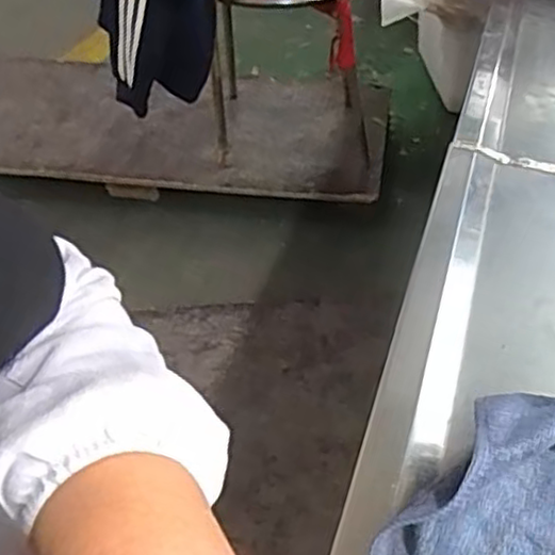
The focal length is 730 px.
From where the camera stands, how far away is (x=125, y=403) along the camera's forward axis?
28.1 centimetres

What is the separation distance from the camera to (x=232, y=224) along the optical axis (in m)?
1.709

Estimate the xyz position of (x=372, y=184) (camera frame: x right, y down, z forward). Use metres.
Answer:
(0.222, -0.214, 1.669)

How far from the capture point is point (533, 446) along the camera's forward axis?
32.3cm

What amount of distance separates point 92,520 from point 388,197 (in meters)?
1.617

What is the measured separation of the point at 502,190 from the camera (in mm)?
603

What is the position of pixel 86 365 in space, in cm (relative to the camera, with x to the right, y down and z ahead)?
(-7.2, 3.4, 30.0)

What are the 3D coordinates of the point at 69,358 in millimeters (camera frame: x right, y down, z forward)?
(-78, 31, 303)

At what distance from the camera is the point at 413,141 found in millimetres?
2036

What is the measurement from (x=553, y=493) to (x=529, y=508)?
13 millimetres

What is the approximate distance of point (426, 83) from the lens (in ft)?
7.732

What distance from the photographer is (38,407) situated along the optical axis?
27.9cm

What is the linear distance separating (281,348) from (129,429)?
1.030 m

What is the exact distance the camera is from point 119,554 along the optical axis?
9.11 inches

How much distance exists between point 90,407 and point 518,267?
0.359m

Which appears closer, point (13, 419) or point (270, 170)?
point (13, 419)

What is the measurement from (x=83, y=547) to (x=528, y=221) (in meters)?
0.447

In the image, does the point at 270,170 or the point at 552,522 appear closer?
the point at 552,522

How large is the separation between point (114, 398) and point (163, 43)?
1347 millimetres

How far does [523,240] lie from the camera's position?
558 millimetres

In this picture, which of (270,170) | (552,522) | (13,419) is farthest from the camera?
(270,170)

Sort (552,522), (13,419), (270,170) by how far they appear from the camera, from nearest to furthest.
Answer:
(13,419)
(552,522)
(270,170)
